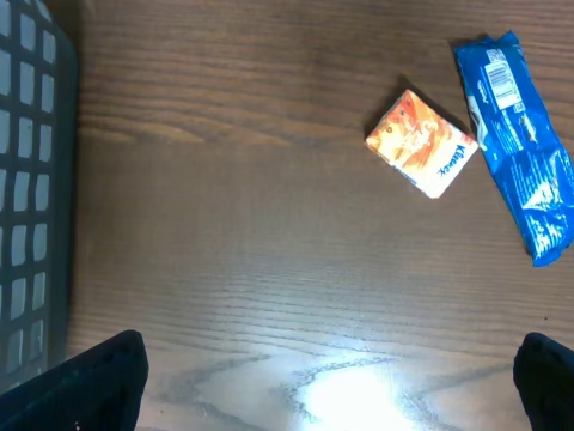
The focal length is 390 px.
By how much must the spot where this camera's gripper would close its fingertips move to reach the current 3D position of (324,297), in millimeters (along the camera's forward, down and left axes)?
(241, 37, -24)

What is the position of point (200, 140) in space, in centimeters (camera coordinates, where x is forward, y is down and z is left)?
(34.6, -6.5, 7.4)

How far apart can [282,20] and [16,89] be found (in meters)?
0.201

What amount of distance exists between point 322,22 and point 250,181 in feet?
0.489

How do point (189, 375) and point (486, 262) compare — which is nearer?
point (486, 262)

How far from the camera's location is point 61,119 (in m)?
0.328

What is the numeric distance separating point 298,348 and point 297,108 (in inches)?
8.20

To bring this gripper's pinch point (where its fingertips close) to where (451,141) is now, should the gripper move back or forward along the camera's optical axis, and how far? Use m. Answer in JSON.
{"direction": "forward", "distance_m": 0.191}

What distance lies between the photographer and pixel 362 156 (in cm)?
32.8

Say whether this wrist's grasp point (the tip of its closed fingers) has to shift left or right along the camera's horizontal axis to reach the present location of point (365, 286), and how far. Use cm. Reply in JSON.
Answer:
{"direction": "right", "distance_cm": 5.9}

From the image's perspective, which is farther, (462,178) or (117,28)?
(117,28)

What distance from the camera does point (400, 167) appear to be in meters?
0.299

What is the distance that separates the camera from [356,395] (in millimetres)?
334

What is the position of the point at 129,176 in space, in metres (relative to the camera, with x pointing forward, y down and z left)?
(0.354, -0.034, 0.136)

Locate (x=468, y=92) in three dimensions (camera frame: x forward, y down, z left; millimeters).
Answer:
(296, -98, -145)

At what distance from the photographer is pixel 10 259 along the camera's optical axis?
275 mm

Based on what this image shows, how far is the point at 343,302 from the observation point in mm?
334

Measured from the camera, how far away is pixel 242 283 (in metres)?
0.344

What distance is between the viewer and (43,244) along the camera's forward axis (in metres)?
0.312

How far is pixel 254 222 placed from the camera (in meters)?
0.342

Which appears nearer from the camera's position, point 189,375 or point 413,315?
point 413,315

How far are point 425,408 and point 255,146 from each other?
0.272 m

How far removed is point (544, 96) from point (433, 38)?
4.21 inches

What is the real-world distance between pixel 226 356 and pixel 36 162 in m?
0.211

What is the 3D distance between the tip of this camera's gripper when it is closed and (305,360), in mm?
262
